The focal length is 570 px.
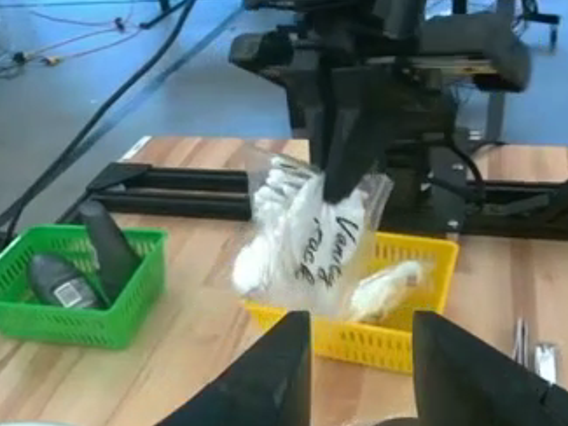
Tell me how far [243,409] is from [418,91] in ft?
0.856

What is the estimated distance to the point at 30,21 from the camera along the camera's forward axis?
4.724 metres

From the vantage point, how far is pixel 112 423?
432mm

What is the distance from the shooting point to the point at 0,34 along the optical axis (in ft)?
14.839

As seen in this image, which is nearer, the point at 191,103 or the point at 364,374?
the point at 364,374

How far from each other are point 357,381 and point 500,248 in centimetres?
20.8

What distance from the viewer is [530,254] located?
1.712 ft

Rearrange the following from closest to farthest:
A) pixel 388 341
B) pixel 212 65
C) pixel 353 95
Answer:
pixel 353 95 < pixel 388 341 < pixel 212 65

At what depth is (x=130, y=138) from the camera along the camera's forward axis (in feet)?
9.122

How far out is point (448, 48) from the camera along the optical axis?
0.258 metres

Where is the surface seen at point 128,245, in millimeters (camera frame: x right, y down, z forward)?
(-134, 29, 500)

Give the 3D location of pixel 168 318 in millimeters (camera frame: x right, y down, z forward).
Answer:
(-104, 97, 521)

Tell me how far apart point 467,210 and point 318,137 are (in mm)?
291

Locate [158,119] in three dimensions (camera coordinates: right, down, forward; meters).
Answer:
(-0.632, -0.471, 2.935)

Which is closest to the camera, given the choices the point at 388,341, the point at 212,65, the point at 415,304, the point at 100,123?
the point at 388,341

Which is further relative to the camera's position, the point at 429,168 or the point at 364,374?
the point at 429,168

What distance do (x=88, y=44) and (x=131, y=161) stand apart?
3.779 metres

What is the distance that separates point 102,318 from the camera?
0.465 m

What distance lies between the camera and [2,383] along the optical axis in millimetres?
483

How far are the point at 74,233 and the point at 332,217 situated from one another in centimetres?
33.0

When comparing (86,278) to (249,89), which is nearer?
(86,278)

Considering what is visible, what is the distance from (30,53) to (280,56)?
425.4cm

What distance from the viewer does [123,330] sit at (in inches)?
19.15
